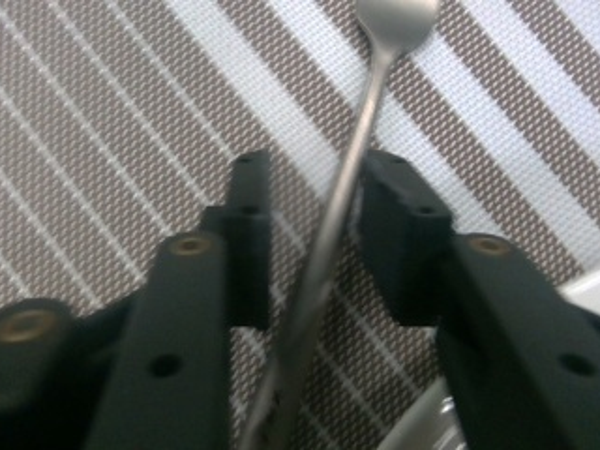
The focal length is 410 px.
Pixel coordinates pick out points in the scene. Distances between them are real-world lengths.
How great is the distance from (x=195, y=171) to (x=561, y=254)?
4.12 inches

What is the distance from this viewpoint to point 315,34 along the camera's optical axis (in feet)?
0.378

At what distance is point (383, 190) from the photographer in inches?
3.43

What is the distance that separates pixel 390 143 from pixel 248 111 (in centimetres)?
4.1

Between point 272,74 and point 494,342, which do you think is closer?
point 494,342

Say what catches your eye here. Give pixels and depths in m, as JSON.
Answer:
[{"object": "metal spoon", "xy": [372, 92], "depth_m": 0.113}, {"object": "striped placemat", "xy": [34, 141], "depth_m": 0.108}]

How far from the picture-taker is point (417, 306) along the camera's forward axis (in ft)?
0.273

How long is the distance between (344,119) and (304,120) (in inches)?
0.43

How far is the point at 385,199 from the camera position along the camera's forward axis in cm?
8.6

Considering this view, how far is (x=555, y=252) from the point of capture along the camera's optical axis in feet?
0.379

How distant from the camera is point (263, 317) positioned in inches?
3.27

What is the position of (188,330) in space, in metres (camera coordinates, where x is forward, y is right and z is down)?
(0.055, -0.015, 0.014)

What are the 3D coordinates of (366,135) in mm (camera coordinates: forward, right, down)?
(111, 18, -24)

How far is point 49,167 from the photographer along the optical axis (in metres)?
0.107

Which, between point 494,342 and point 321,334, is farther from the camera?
point 321,334

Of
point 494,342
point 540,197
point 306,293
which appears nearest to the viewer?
point 494,342

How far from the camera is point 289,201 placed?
111 millimetres

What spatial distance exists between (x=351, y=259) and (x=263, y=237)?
41 millimetres
